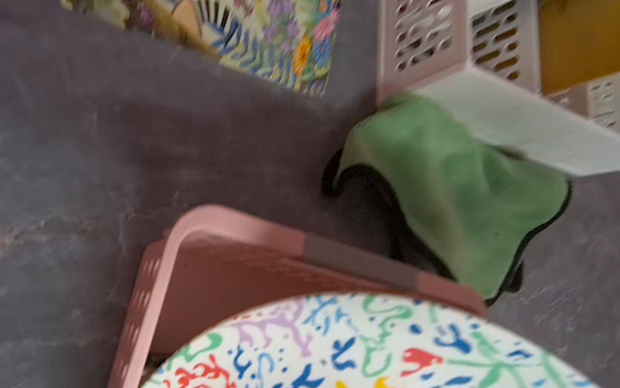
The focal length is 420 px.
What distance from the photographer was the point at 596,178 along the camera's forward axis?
56.3cm

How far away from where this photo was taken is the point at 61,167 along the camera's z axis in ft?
0.735

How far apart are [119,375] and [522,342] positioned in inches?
6.61

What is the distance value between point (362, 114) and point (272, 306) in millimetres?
215

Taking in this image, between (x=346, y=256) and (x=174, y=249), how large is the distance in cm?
9.0

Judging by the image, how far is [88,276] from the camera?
22.6 cm

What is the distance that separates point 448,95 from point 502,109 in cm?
5.3

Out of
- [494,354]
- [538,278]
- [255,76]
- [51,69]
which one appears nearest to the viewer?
[494,354]

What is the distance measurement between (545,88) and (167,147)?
28.6 centimetres

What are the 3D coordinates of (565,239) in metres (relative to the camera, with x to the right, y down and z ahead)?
(0.289, 0.048, 0.505)

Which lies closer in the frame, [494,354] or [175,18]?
[494,354]

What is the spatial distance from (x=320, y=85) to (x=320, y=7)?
5.5 cm

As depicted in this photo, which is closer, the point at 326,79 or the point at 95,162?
the point at 95,162

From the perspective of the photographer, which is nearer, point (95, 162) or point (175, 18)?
point (95, 162)

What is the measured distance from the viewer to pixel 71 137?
0.748 ft

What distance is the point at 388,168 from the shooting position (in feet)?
1.049

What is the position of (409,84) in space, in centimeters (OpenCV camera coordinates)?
(7.7, -8.1, 33.7)

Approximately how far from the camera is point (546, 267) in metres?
0.477

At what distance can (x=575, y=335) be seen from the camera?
494 millimetres

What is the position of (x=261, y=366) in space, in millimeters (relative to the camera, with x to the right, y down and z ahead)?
(-21, 68, 182)

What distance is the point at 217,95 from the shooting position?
0.922ft

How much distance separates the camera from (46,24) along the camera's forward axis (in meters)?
0.227

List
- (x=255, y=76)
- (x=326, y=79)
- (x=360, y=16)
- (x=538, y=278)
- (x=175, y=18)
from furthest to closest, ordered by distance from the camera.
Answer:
(x=538, y=278), (x=360, y=16), (x=326, y=79), (x=255, y=76), (x=175, y=18)
